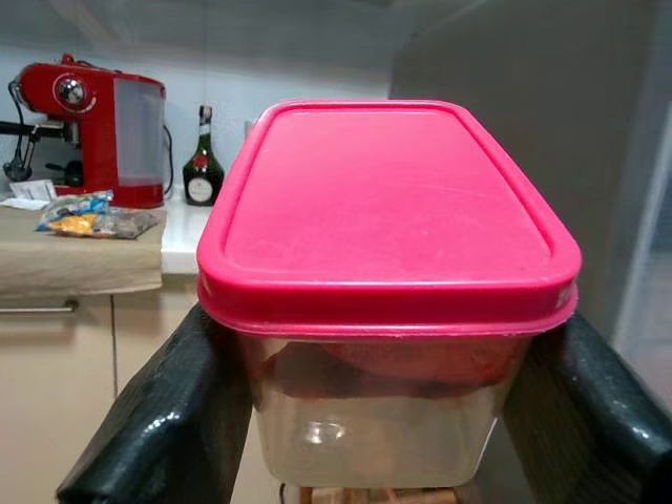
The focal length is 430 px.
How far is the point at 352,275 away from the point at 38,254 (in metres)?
0.643

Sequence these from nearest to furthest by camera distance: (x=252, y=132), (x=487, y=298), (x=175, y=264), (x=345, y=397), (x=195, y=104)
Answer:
1. (x=487, y=298)
2. (x=345, y=397)
3. (x=252, y=132)
4. (x=175, y=264)
5. (x=195, y=104)

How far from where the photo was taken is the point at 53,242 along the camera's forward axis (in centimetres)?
59.0

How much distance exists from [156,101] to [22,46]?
1.151ft

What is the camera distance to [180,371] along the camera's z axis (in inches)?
2.46

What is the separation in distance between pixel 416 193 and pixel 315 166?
24 millimetres

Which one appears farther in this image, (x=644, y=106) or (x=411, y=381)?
(x=644, y=106)

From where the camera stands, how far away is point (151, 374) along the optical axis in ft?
0.205

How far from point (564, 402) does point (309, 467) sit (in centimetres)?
6.1

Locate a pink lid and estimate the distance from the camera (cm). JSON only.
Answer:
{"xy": [387, 210], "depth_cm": 7.9}

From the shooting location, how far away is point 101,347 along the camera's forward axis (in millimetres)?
636

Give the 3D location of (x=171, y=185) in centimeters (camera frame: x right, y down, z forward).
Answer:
(-42.9, -16.9, 108.9)

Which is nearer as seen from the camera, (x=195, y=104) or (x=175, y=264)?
(x=175, y=264)

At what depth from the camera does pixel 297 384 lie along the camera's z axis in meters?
0.078

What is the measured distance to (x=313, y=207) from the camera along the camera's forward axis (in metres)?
0.080

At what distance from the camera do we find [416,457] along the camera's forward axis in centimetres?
9.7

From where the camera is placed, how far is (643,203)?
0.845 feet

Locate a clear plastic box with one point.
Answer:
[383, 421]

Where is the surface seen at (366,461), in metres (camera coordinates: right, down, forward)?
(0.006, 0.048, 0.098)
